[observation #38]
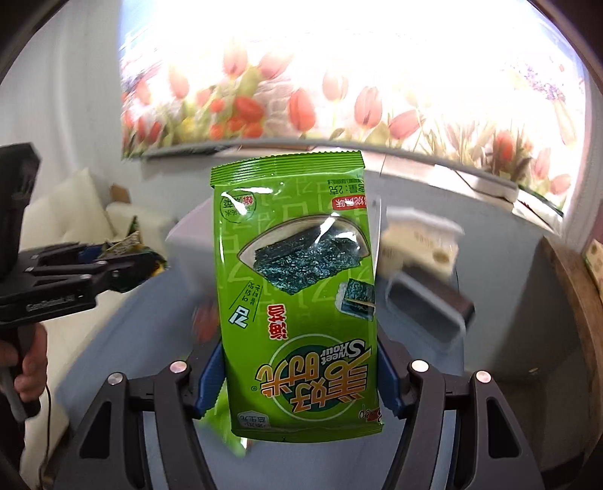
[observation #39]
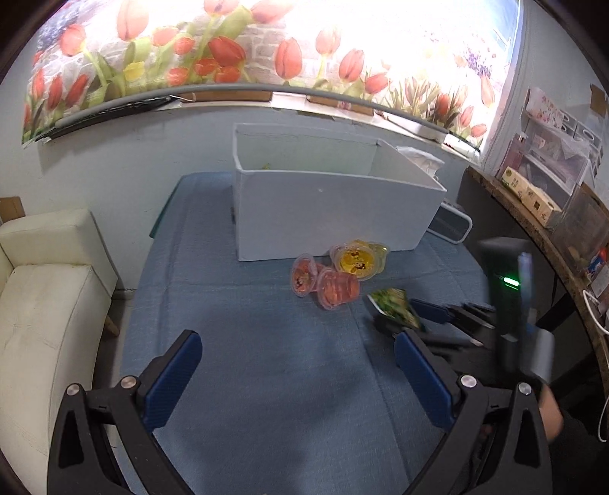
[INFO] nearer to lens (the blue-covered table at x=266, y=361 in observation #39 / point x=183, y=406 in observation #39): point x=183, y=406 in observation #39
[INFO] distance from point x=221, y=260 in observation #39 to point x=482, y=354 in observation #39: 11.3 inches
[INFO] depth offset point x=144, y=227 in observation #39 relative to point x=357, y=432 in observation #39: 16.7 inches
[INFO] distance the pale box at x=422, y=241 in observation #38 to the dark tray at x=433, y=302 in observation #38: 4.4 inches
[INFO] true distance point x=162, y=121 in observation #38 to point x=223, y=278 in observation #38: 28.6 inches
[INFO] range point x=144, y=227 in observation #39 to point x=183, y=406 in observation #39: 24.3 inches
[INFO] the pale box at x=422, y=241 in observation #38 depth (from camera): 13.2 inches
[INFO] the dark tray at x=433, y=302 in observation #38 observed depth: 10.4 inches
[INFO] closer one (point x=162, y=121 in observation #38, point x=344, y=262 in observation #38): point x=344, y=262 in observation #38
